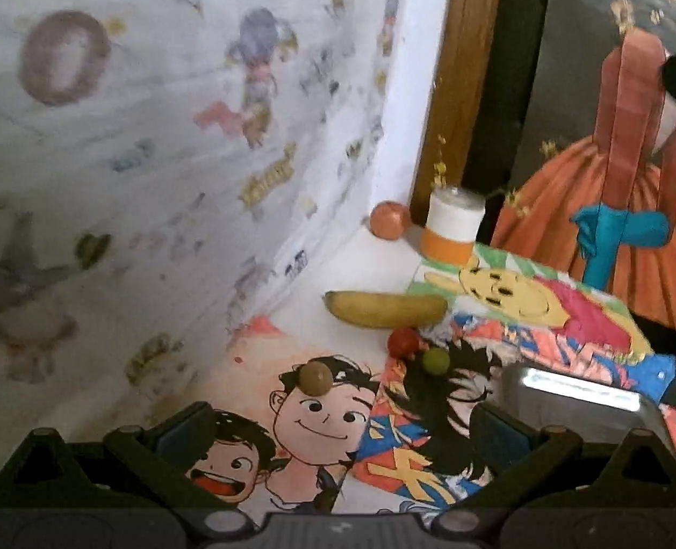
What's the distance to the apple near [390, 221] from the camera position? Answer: It's roughly 0.621 m from the lens.
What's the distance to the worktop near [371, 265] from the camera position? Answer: It's roughly 0.554 m from the lens.
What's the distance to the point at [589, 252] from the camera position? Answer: It's roughly 0.787 m from the lens.
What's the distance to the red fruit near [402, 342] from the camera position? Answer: It's roughly 0.369 m from the lens.
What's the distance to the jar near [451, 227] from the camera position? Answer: It's roughly 0.564 m from the lens.
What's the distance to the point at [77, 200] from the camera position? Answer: It's roughly 0.126 m from the lens.
